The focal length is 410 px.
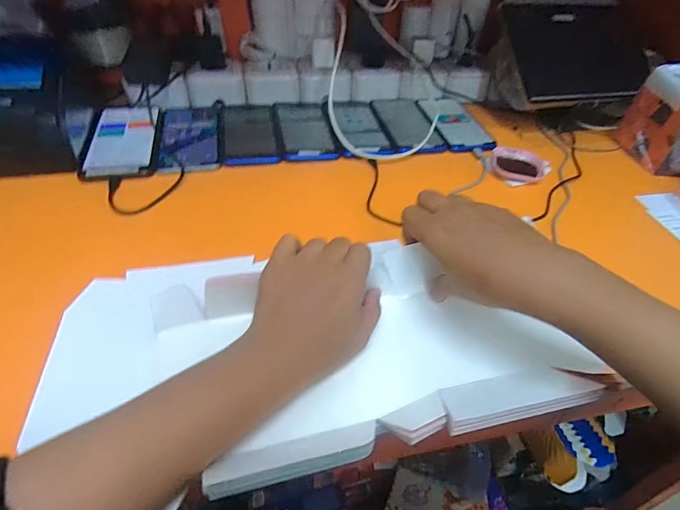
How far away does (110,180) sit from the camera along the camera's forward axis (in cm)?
49.0

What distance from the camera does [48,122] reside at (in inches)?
19.19

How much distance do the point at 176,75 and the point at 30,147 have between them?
0.212m

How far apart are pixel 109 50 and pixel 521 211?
653 mm

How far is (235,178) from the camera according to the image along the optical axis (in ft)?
1.682

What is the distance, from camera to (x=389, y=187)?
1.640 ft

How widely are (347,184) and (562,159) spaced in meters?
0.323

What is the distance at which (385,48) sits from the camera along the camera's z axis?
671mm

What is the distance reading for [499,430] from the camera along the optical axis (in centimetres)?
85.3

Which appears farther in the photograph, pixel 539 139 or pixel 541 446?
pixel 541 446

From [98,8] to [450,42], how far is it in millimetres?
570

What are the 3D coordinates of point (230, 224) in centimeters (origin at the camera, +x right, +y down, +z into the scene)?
(-12.2, -3.4, 47.3)

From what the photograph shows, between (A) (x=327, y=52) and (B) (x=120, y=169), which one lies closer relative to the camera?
(B) (x=120, y=169)

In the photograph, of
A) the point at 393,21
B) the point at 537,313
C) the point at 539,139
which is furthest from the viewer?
the point at 393,21

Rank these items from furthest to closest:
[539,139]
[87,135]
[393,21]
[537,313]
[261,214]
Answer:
[393,21] → [539,139] → [87,135] → [261,214] → [537,313]

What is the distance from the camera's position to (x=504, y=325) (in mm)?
316

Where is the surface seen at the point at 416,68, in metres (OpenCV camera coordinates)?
(0.128, -0.307, 0.665)

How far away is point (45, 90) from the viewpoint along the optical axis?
19.14 inches

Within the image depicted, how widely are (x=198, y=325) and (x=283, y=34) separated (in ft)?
1.813

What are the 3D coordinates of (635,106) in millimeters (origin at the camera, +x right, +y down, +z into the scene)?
(441, -221, 575)

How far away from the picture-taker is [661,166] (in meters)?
0.532

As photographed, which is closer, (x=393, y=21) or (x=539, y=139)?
(x=539, y=139)

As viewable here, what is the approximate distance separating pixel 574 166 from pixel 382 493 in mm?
754
